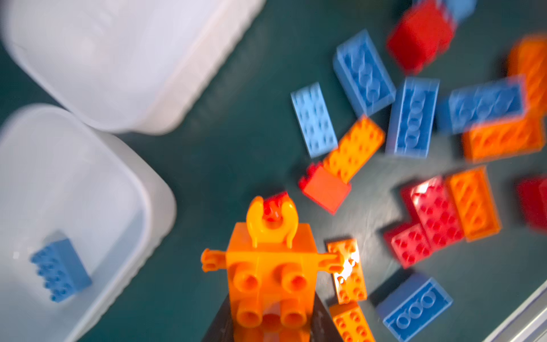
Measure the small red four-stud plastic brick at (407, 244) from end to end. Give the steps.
Physical size ≈ 3.6 cm
Edges: (393, 252), (425, 236)
Apparent size = √((425 - 393)² + (252 - 236)²) = 36 px
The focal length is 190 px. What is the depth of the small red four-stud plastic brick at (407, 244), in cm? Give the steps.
Depth = focal length · physical size / apparent size = 190 · 3.6 / 36 = 19.0 cm
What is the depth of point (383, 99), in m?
0.192
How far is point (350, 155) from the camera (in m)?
0.205
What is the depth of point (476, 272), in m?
0.211
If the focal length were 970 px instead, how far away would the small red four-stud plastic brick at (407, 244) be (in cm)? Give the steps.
Depth = focal length · physical size / apparent size = 970 · 3.6 / 36 = 97.0 cm
